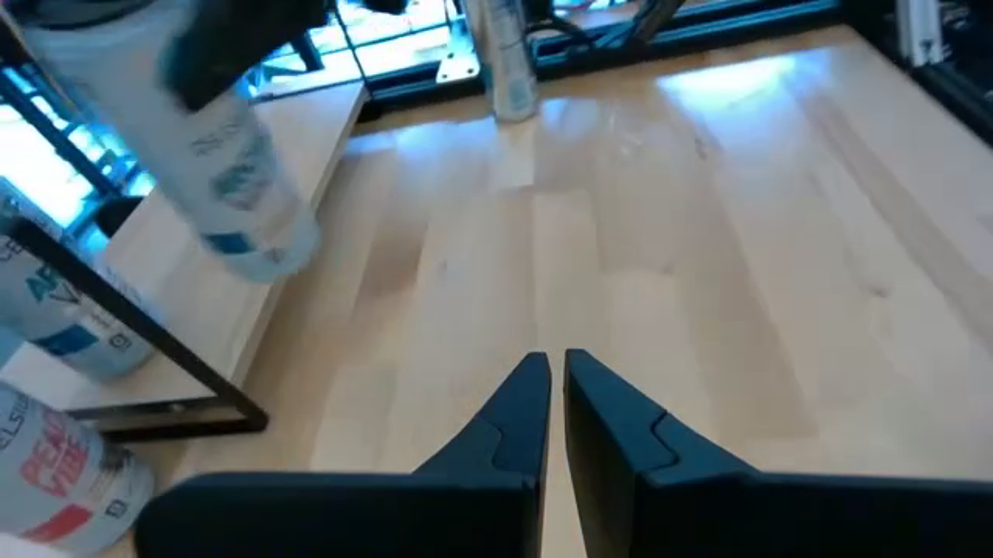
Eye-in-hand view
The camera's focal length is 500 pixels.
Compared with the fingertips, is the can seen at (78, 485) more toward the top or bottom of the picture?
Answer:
bottom
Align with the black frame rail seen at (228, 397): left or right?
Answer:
left
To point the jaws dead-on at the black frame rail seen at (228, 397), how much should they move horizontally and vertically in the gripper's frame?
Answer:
left by 17.0 cm, then down by 10.7 cm
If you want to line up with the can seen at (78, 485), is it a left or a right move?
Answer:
left
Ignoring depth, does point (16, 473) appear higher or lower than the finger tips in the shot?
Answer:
lower
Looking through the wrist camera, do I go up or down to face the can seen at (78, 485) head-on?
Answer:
down
